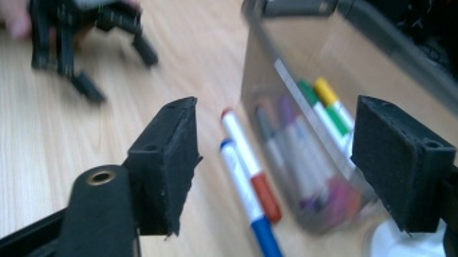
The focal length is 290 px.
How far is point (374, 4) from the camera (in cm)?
157.2
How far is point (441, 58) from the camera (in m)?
1.835
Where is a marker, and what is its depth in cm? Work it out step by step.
Location: (251, 165)
Edges: (224, 109), (278, 220)
Size in pixels = sqrt((278 - 224)^2 + (220 - 109)^2) = 123 px
Physical size ≈ 13.4 cm
Distance = focal length * physical size / size in pixels = 290 * 13.4 / 123 = 31.6 cm
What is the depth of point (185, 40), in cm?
42.9
